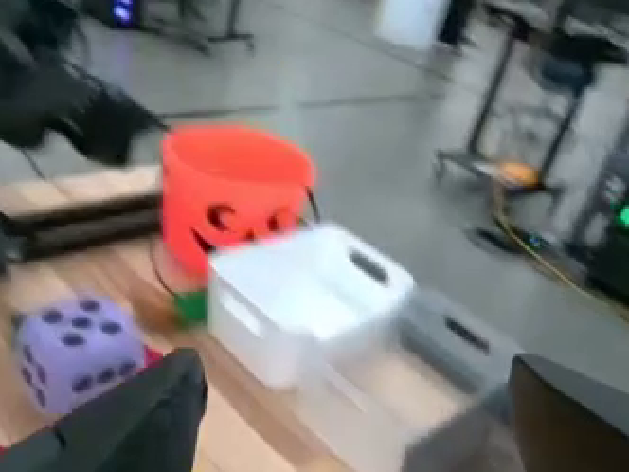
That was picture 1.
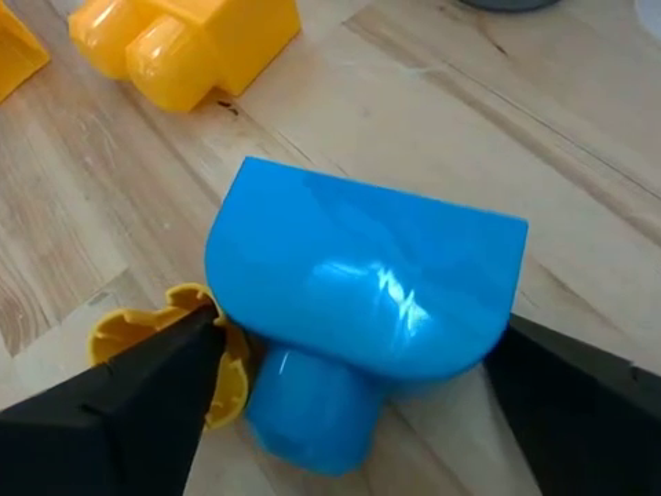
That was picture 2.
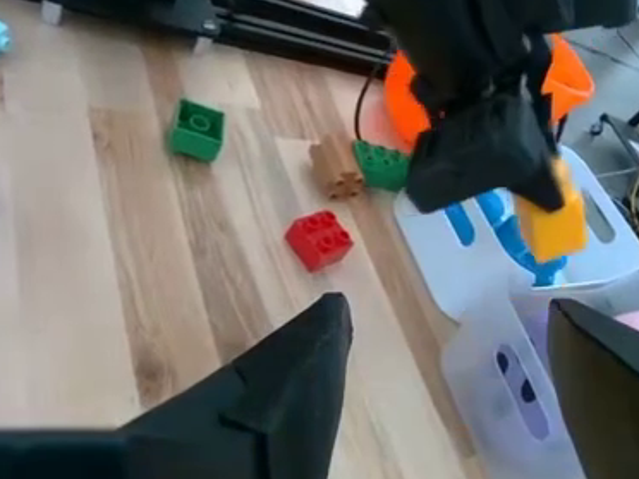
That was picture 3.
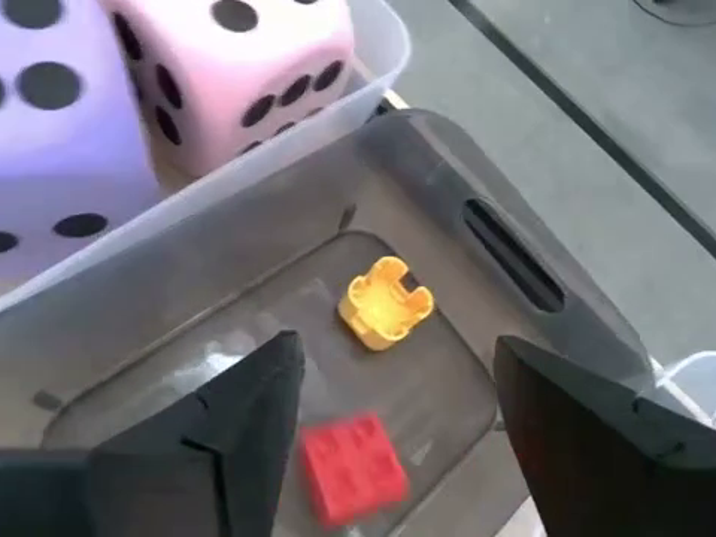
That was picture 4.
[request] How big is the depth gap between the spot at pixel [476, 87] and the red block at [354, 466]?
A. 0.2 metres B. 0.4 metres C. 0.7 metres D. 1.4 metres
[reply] D
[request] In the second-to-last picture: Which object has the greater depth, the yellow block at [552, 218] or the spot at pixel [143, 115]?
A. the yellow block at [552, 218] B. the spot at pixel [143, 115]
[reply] B
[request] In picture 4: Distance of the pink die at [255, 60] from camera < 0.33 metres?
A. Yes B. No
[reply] A
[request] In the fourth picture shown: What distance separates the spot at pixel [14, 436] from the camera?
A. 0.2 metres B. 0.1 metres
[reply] A
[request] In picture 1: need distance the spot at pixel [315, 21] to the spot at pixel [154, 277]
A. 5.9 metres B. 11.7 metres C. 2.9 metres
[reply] A
